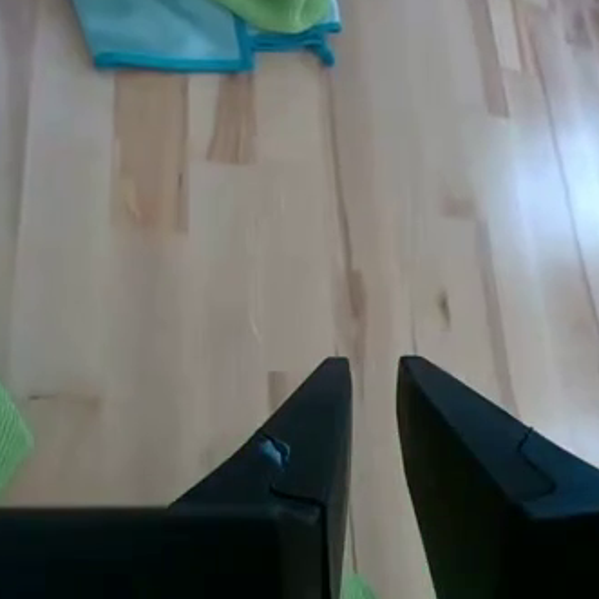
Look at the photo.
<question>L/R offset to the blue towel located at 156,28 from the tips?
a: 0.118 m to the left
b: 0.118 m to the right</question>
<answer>a</answer>
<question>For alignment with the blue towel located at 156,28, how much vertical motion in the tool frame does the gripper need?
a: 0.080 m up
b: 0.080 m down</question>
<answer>a</answer>
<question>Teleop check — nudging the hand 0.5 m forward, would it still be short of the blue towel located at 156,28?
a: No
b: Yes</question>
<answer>a</answer>
